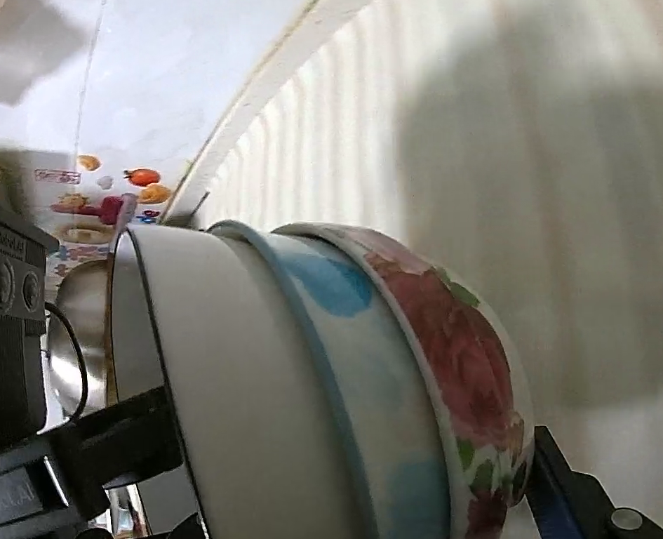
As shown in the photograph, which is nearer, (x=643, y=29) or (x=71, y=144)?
(x=643, y=29)

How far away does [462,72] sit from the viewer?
0.790 ft

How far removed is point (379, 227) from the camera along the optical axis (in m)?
0.291

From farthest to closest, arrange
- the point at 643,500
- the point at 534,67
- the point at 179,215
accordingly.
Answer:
the point at 179,215 > the point at 534,67 > the point at 643,500

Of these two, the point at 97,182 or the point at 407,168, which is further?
the point at 97,182

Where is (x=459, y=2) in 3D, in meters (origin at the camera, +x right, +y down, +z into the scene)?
(0.077, -0.188, 0.249)

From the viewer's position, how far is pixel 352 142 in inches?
13.03

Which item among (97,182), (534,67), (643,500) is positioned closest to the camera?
(643,500)

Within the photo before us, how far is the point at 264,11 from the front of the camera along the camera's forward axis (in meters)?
0.359

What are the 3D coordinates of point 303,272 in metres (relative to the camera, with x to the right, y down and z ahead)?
(-0.006, 0.001, 0.087)

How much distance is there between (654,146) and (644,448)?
0.131 meters

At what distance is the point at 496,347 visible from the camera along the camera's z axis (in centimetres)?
9.5

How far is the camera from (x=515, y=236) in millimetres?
200

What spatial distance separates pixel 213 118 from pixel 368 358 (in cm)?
52.2

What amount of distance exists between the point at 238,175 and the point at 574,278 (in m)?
0.464

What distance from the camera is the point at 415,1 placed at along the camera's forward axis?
11.35 inches

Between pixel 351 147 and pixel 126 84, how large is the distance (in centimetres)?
30.2

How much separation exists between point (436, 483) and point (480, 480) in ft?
0.035

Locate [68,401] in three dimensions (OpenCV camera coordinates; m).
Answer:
(-0.462, 0.201, 0.615)

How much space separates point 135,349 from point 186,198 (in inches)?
23.73

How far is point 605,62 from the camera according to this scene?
0.531ft

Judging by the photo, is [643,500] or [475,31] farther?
[475,31]

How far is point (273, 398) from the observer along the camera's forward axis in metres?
0.069
